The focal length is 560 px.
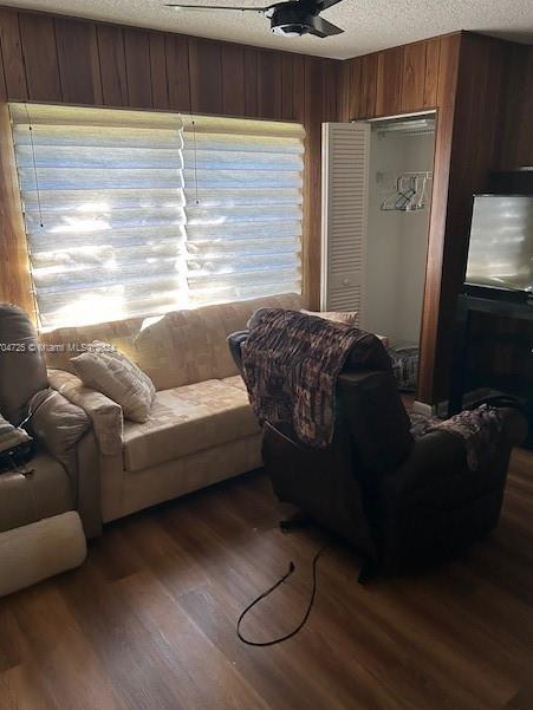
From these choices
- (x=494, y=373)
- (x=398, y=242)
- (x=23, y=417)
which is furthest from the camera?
(x=398, y=242)

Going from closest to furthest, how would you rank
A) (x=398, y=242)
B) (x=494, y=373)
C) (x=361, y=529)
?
(x=361, y=529)
(x=494, y=373)
(x=398, y=242)

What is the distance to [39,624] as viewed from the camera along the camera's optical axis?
83.4 inches

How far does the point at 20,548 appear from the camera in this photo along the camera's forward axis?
2235mm

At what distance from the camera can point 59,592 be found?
2284 mm

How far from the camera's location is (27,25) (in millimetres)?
2802

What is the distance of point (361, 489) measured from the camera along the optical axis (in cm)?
217

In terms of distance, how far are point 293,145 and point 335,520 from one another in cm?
275

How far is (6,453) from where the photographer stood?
7.71ft

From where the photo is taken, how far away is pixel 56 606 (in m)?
2.21

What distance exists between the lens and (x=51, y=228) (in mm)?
3042

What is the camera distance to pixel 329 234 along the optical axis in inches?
158

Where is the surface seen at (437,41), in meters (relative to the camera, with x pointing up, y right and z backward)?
(1.93, 1.06, -3.41)

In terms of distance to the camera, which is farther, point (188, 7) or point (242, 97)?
point (242, 97)

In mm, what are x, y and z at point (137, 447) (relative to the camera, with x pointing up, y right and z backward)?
(-439, -614, -2653)

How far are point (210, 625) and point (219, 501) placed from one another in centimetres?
90

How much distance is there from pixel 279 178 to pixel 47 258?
1.74 meters

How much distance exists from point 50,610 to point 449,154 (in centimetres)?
327

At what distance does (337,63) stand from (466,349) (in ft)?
7.47

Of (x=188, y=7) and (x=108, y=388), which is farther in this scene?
(x=108, y=388)

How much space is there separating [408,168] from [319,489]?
333 centimetres

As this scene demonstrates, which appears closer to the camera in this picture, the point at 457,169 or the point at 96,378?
the point at 96,378

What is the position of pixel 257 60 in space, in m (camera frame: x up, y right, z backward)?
(1.95, -0.06, -3.65)
